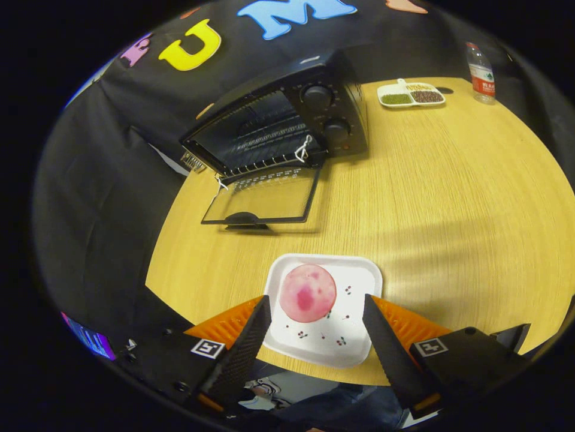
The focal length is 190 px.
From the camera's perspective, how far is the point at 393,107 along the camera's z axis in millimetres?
335

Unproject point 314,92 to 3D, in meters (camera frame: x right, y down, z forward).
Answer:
(0.025, -0.183, 0.198)

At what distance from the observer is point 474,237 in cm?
15.4

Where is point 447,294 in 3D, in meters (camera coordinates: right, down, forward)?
(0.180, 0.107, 0.147)

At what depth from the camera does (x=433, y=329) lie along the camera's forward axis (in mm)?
65

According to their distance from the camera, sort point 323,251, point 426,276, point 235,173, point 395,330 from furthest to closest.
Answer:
point 235,173
point 323,251
point 426,276
point 395,330

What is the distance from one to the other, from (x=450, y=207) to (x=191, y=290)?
0.521m

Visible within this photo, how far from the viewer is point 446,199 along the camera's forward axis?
20.0 cm

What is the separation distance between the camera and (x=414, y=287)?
0.176 meters

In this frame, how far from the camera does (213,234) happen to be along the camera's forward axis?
41.5 cm

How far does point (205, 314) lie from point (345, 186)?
0.386m

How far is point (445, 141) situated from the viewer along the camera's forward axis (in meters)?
0.233

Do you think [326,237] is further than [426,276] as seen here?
Yes

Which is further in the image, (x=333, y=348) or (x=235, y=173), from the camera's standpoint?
(x=235, y=173)

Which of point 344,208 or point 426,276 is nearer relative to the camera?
point 426,276

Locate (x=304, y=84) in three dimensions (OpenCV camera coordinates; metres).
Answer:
(0.012, -0.197, 0.195)

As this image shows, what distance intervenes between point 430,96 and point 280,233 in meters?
0.508

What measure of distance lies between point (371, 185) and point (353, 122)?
0.117 metres

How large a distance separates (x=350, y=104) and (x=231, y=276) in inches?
14.56

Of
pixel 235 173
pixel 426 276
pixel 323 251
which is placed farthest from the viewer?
pixel 235 173

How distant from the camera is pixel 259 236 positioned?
0.338 m

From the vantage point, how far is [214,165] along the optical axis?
1.314ft

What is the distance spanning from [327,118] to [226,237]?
1.025ft
